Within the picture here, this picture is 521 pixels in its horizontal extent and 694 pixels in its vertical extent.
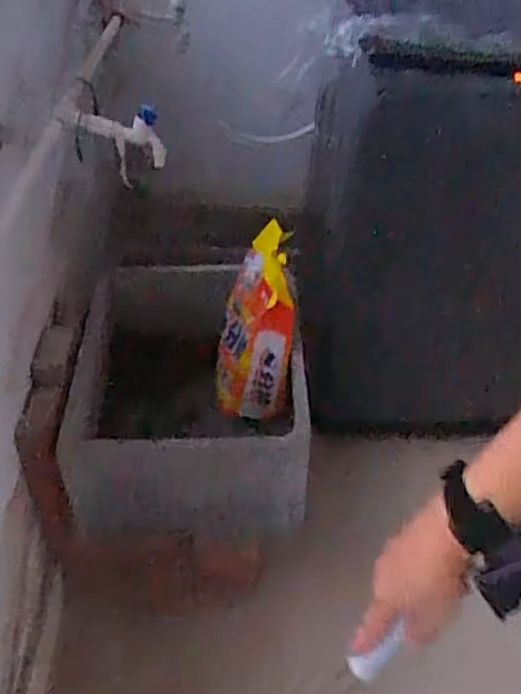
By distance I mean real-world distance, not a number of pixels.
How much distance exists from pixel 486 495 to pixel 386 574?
122 mm

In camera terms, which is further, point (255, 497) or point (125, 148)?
point (255, 497)

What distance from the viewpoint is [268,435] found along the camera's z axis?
128.7 centimetres

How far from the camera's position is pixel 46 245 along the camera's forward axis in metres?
1.289

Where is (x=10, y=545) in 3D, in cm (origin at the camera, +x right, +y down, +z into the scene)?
(-44.8, 35.4, 126.2)

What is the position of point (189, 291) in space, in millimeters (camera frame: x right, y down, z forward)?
(-153, -119, 1498)

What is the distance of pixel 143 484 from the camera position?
1.273 meters

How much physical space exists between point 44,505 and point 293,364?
0.517 m

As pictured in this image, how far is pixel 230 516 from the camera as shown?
51.87 inches

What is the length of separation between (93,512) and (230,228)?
24.76 inches

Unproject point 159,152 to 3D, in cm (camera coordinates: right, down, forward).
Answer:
(-16.5, -31.8, 113.0)

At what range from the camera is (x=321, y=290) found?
1.268 m

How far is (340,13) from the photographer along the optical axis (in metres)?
1.230

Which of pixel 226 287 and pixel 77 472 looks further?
pixel 226 287

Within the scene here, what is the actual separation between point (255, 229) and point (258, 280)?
25.2 cm

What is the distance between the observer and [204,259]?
4.812 feet

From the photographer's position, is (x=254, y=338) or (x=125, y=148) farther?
(x=254, y=338)

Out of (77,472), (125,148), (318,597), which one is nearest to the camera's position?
(125,148)

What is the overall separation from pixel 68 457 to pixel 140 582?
0.902ft

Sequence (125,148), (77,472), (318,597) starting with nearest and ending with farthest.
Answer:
(125,148) < (77,472) < (318,597)

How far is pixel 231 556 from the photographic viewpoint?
1334 millimetres

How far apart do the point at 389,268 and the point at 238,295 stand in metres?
0.294

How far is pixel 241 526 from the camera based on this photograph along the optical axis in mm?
1326
